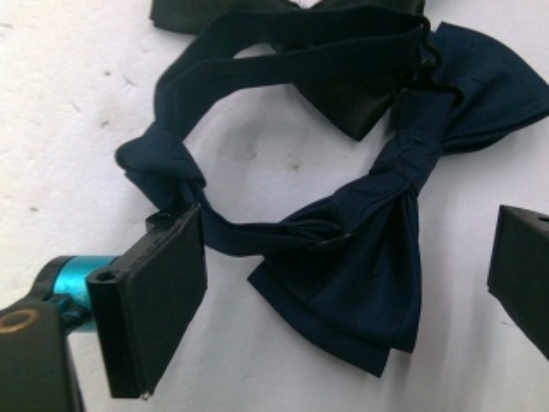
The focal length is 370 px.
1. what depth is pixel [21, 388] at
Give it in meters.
0.049 m
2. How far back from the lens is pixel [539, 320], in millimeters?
73 mm
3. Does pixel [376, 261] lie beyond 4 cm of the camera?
Yep
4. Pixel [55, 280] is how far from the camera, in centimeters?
7.5 cm
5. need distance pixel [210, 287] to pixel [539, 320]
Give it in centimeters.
9.0 cm
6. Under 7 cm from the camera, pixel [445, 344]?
Nope
